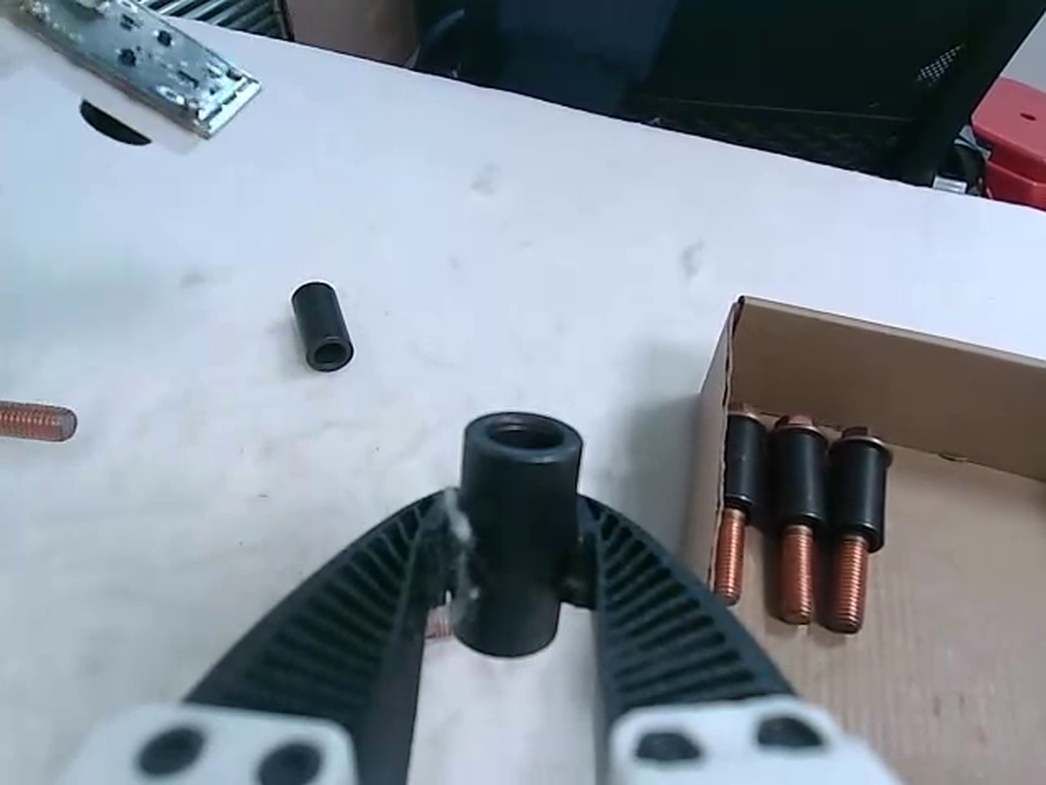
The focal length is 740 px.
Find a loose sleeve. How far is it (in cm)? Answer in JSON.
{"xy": [322, 327], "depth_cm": 27.2}
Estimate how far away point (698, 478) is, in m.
0.243
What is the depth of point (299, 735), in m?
0.073
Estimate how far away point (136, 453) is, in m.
0.249
